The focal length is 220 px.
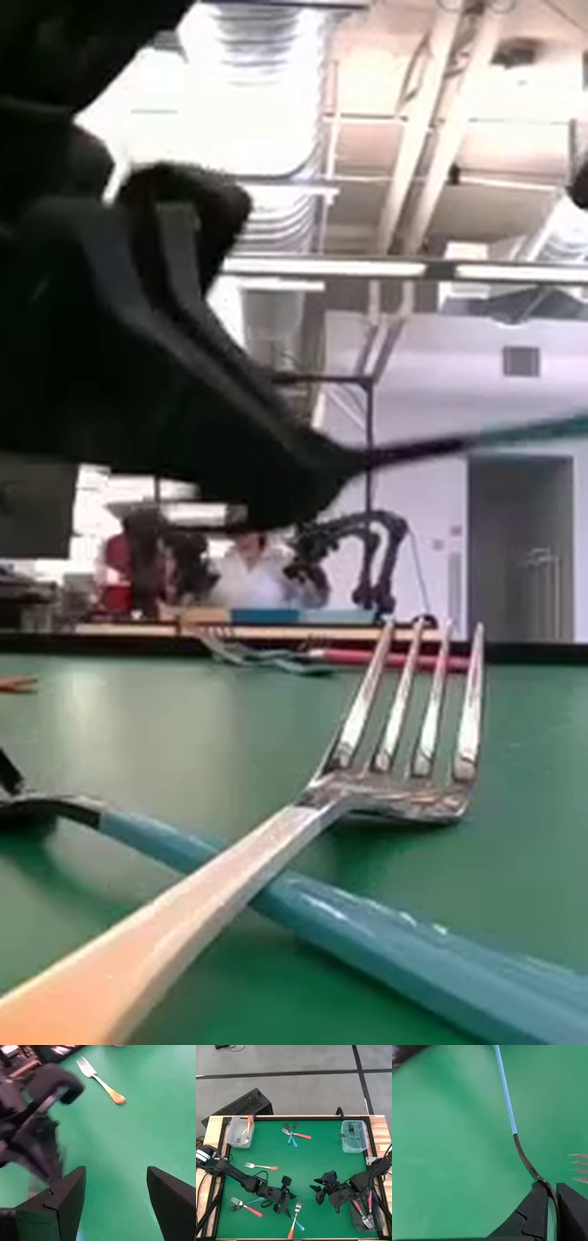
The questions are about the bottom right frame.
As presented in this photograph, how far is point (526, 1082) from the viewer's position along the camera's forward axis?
25.4 cm

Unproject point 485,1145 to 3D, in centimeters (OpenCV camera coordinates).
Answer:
(-0.4, 0.3, 23.3)

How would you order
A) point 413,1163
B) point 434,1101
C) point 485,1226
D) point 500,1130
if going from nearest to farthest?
point 485,1226 < point 500,1130 < point 413,1163 < point 434,1101

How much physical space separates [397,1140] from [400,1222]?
13.1 cm

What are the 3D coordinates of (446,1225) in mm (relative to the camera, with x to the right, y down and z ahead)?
(-38, 73, 204)

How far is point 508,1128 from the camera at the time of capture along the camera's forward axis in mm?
229

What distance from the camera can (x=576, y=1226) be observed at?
63mm

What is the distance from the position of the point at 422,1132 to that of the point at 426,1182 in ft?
0.271

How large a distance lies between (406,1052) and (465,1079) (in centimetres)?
21.9

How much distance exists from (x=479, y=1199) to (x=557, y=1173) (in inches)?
2.88

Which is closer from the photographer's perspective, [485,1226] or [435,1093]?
[485,1226]

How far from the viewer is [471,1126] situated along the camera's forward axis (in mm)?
263

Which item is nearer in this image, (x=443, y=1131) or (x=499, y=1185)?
(x=499, y=1185)

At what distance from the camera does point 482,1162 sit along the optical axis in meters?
0.222

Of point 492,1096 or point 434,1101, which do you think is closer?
point 492,1096

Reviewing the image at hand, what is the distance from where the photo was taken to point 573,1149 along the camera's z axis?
0.573 feet

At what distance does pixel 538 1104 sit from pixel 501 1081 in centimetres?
7.6

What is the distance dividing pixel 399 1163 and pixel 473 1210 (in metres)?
0.144

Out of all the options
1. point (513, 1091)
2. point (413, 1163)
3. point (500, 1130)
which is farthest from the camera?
point (413, 1163)

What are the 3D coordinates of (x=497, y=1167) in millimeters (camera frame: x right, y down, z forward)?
(8, 23, 208)

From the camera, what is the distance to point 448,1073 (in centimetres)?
36.4

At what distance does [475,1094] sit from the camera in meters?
0.295

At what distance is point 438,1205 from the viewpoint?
22.3 centimetres
